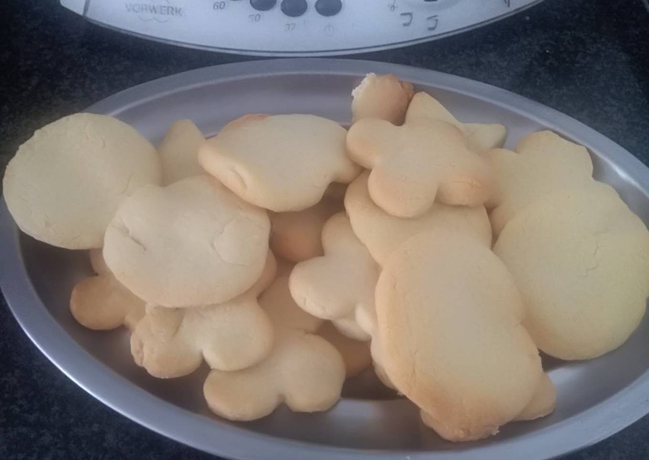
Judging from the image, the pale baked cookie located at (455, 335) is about 0.089 m long.
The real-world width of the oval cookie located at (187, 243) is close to 0.071 m.
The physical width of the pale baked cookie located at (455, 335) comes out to 0.061 m.
